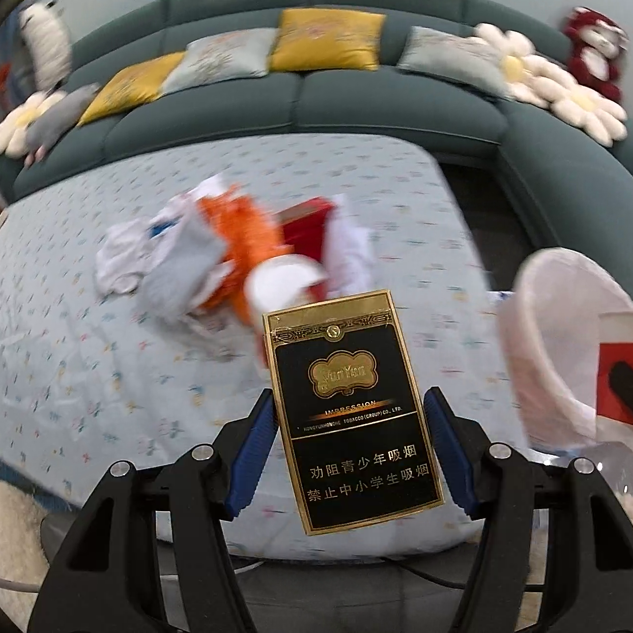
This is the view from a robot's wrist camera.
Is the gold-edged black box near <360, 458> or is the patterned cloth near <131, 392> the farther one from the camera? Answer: The patterned cloth
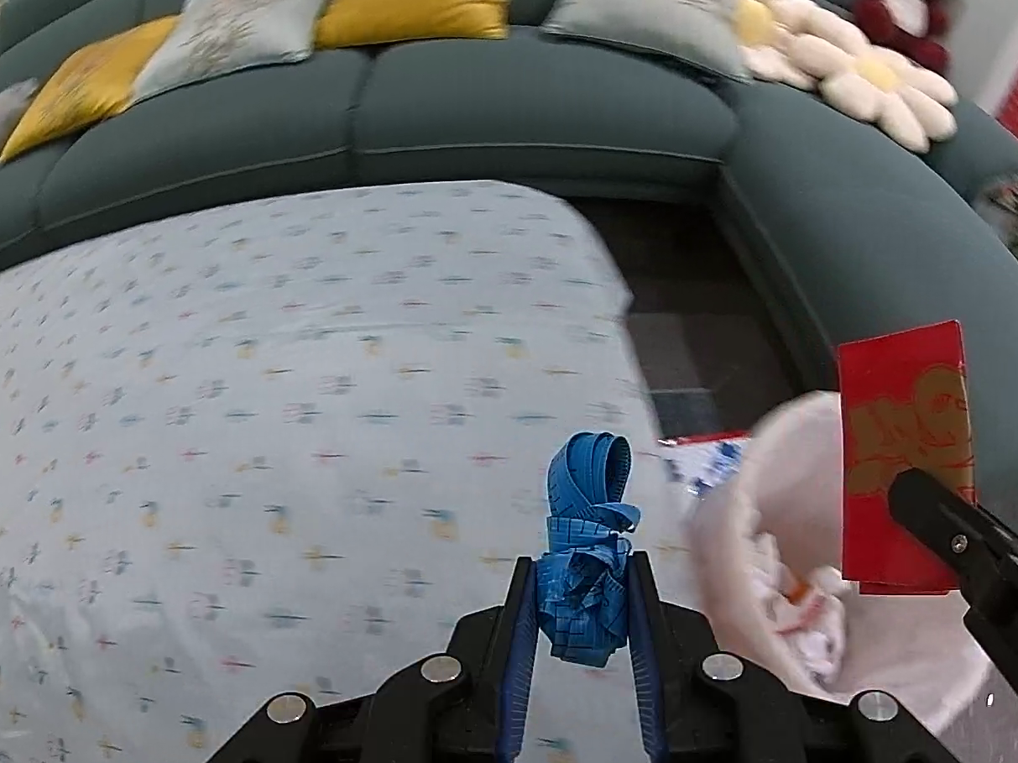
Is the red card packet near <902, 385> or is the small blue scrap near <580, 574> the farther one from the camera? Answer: The red card packet
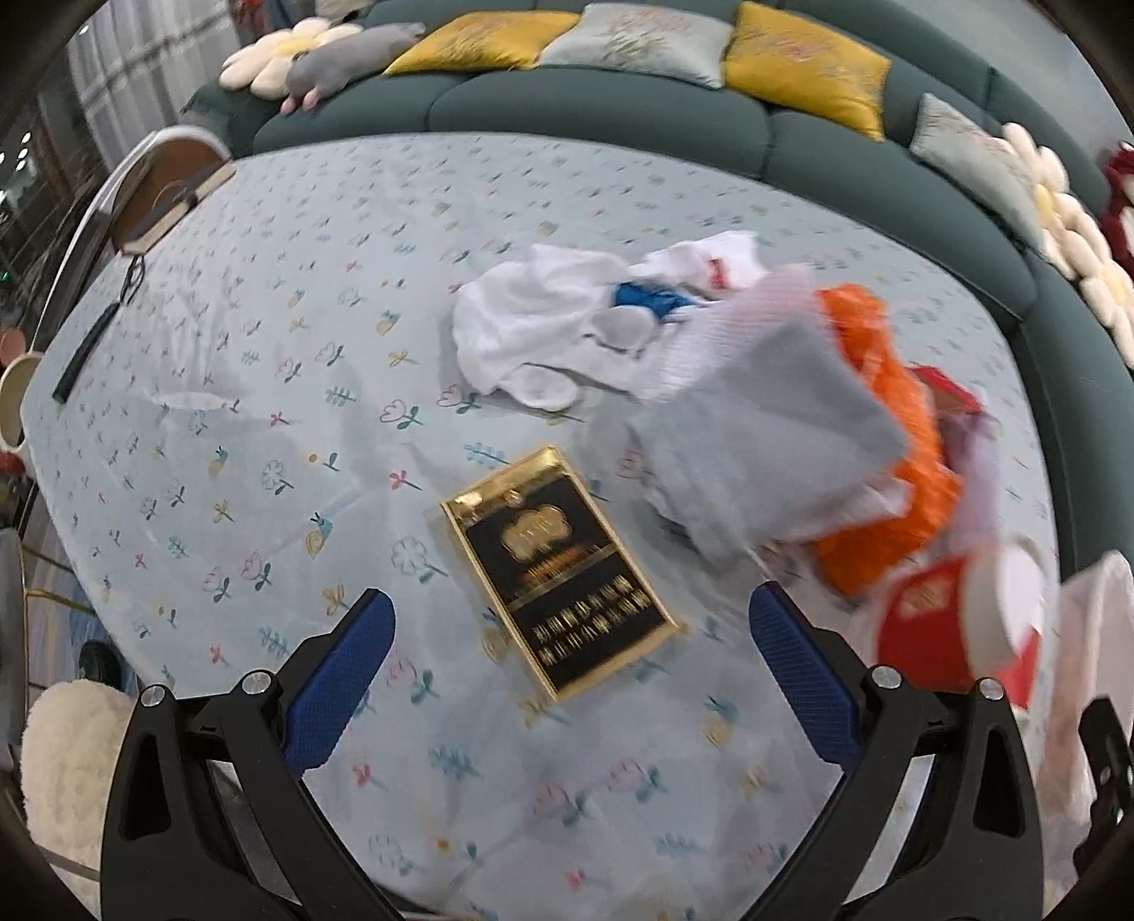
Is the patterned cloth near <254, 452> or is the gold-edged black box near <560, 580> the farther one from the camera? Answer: The patterned cloth
